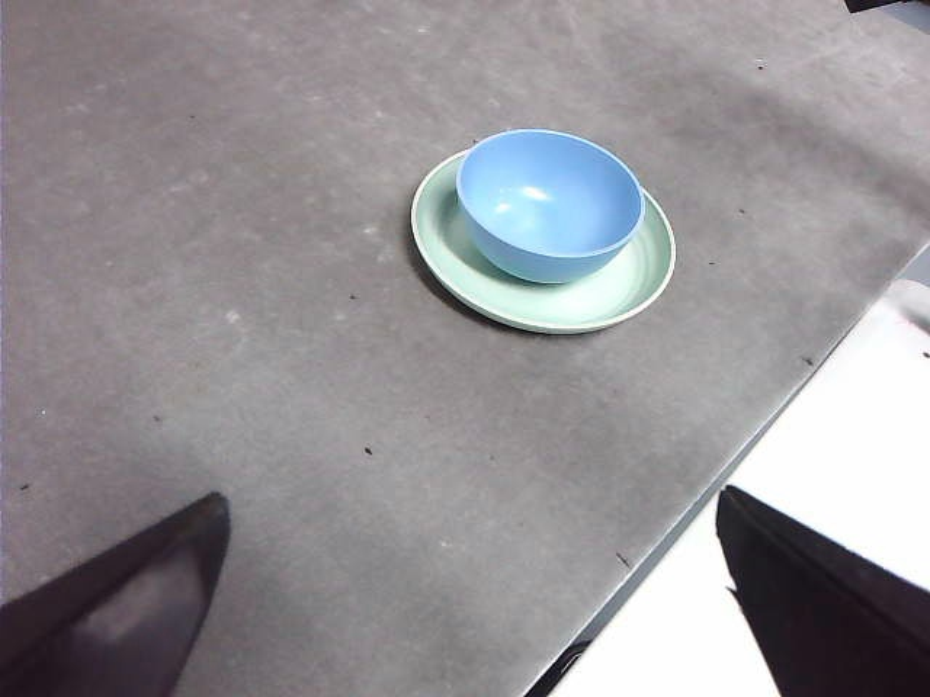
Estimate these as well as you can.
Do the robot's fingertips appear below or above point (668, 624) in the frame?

above

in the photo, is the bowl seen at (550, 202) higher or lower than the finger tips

higher

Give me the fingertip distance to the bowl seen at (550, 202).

435 millimeters

